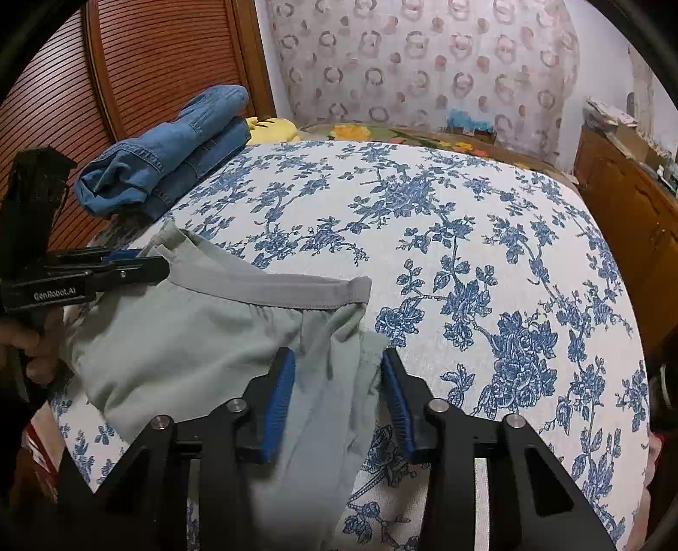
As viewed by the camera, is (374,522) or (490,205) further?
(490,205)

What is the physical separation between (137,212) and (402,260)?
0.357 metres

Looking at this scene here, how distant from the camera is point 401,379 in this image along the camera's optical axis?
9.5 centimetres

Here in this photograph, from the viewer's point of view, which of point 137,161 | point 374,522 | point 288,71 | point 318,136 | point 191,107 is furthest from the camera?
point 288,71

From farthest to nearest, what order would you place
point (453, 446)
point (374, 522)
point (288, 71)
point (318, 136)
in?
point (288, 71), point (318, 136), point (374, 522), point (453, 446)

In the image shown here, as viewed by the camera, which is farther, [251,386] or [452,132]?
[452,132]

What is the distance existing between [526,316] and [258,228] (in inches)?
9.03

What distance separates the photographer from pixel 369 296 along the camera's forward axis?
0.530ft

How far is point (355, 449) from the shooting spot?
0.105m

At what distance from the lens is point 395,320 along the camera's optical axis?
0.519 ft

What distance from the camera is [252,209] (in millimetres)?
266

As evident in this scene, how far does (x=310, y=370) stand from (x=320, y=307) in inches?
1.56

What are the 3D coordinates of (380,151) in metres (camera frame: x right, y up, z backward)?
(0.058, 0.176, -0.351)

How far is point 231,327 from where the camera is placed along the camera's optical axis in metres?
0.154

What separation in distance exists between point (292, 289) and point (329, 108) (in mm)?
2208

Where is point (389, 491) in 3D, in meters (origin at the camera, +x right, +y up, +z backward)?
(0.024, -0.098, -0.094)

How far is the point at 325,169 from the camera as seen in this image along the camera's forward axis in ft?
1.039

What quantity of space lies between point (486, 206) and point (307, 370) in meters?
0.229

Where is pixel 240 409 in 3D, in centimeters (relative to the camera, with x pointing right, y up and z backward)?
(-3.1, -4.1, -7.3)

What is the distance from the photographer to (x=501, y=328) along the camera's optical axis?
14.4 centimetres

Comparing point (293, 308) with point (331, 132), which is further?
point (331, 132)

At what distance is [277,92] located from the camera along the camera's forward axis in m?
1.881

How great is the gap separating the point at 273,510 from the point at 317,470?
1.12 inches
